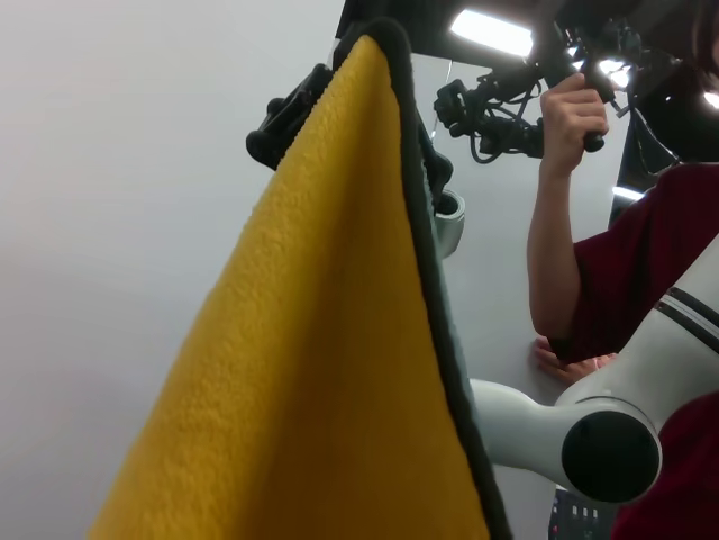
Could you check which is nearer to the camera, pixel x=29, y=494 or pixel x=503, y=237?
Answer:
pixel x=29, y=494
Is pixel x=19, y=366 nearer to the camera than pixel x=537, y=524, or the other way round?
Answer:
pixel x=19, y=366
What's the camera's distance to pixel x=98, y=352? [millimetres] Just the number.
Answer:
704
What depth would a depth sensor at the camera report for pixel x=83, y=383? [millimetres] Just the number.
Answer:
698
